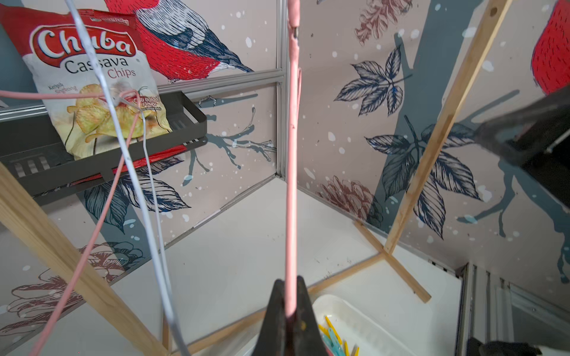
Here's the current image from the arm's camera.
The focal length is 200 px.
Is the spot at pixel (374, 176) or is the spot at pixel (85, 143) the farther one from the camera?
=> Depth comparison of the spot at pixel (374, 176) and the spot at pixel (85, 143): the farther is the spot at pixel (374, 176).
How far does the spot at pixel (450, 147) lie from the point of view of this shot? Use metres. Round it.
=> The image puts the spot at pixel (450, 147) at a depth of 0.52 metres.
So how far away from us is the spot at pixel (303, 157) in this picture? Use metres. Round it.
=> The estimated depth of the spot at pixel (303, 157) from the camera is 0.87 metres.
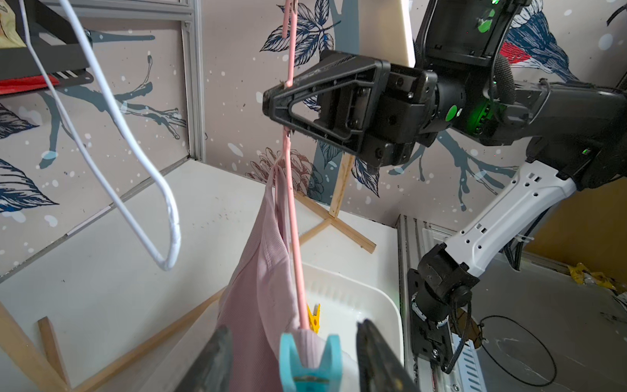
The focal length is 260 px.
Is the spot at pixel (492, 311) or is the spot at pixel (549, 391) the farther one from the camera?
=> Depth comparison of the spot at pixel (492, 311) and the spot at pixel (549, 391): the farther is the spot at pixel (492, 311).
How far does the spot at pixel (218, 386) lie from the point of view of this shot? Use metres. Round it.
=> The image puts the spot at pixel (218, 386) at a depth of 0.07 metres.
So how far away from us is the spot at pixel (220, 340) in this picture? Use metres. Round it.
=> The estimated depth of the spot at pixel (220, 340) from the camera is 0.08 metres.
